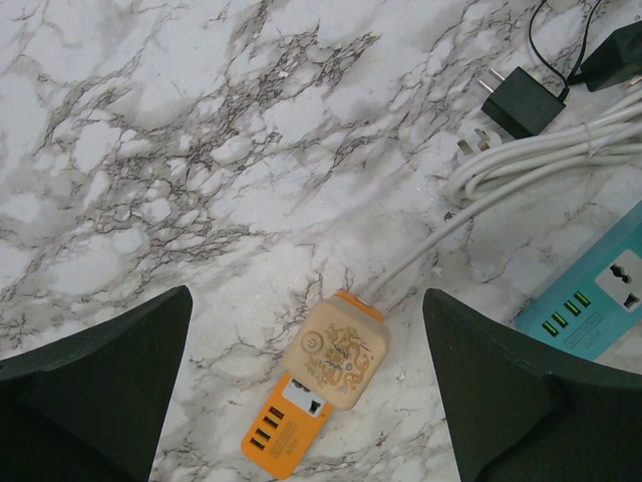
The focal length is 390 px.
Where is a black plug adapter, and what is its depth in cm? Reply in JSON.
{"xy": [523, 105], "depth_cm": 29.9}
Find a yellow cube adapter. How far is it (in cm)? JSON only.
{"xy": [335, 353], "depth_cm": 25.3}
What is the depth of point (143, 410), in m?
0.110
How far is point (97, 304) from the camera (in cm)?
38.5
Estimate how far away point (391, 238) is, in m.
0.339
